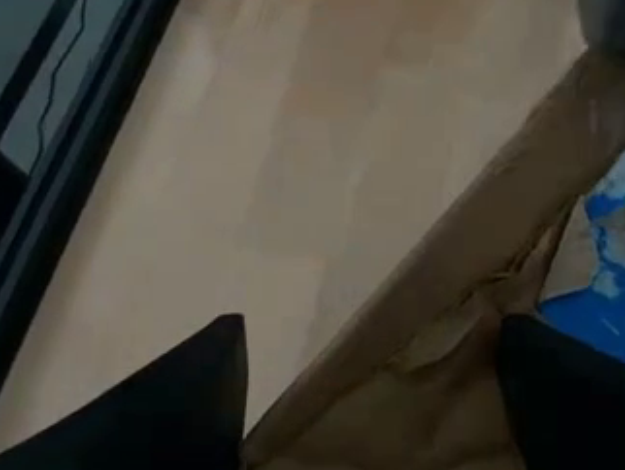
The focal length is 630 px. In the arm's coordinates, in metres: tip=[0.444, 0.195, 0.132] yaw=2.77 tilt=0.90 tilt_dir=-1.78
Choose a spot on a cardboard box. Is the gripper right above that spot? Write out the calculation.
Cardboard box: at (466, 366)
Going straight down, the gripper lands at: (371, 347)
Error right in the picture ≈ 0.015 m
Error up in the picture ≈ -0.004 m
Picture right, in the arm's axes = (cos(yaw), sin(yaw)) = (cos(2.77), sin(2.77)) = (-0.932, 0.363)
Picture up, in the arm's axes = (-sin(yaw), cos(yaw)) = (-0.363, -0.932)
Move = error right · picture right + error up · picture up = 0.015 · (-0.932, 0.363) + (-0.004) · (-0.363, -0.932) = (-0.013, 0.009) m
New position = tip + move = (0.444, 0.195) + (-0.013, 0.009) = (0.431, 0.204) m
Length of the move = √((-0.013)² + 0.009²) = 0.016 m
Lined up (within 0.02 m)? 0.016 < 0.02, so yes
